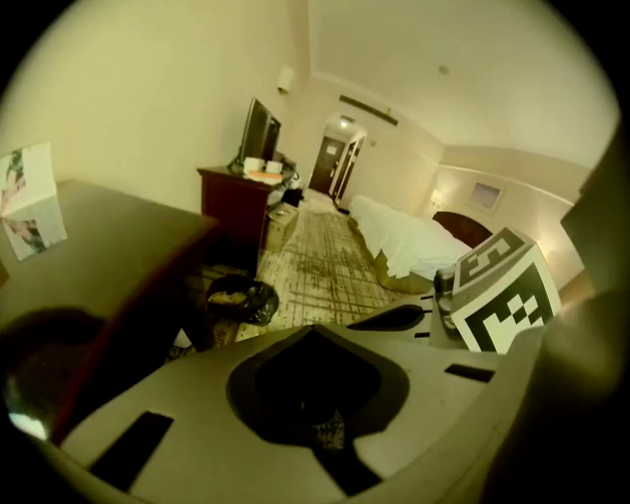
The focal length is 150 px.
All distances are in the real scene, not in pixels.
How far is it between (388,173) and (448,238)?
222.5 cm

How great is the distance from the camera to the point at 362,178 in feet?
11.130

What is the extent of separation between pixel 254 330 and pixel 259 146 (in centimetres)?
129.0

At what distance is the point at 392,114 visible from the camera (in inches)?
103.25

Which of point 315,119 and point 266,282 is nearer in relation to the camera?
point 266,282

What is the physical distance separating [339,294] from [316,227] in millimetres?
1314

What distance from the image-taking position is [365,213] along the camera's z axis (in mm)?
2234

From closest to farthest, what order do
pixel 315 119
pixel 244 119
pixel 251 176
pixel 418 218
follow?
pixel 251 176 → pixel 244 119 → pixel 418 218 → pixel 315 119

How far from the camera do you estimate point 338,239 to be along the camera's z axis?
218.7cm

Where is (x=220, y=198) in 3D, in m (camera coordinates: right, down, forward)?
(-0.549, -0.308, 0.770)

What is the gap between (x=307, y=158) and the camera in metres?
3.106

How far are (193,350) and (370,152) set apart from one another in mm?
4269

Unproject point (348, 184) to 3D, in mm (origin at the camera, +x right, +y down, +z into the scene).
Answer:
(815, -1645, 3479)

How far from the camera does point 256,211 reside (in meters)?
0.822

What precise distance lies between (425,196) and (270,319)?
15.048 ft

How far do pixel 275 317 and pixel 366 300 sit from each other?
79.1 centimetres

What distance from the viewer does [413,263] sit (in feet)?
4.032

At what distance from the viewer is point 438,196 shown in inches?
120.57

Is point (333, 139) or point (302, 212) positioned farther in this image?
point (333, 139)

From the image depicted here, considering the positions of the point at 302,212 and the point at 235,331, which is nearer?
the point at 235,331

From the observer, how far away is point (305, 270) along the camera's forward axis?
1373 millimetres

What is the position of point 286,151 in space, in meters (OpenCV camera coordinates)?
(-0.615, -2.216, 2.943)

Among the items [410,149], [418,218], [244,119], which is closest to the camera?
[244,119]
